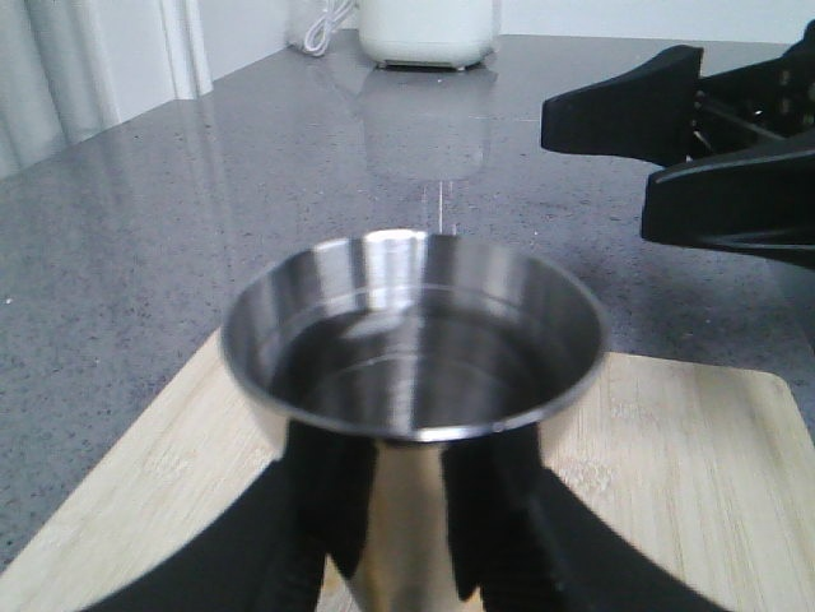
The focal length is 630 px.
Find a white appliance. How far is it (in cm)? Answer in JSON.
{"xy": [409, 32], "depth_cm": 89.0}
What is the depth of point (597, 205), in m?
0.511
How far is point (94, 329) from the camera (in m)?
0.361
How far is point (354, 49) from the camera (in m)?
1.076
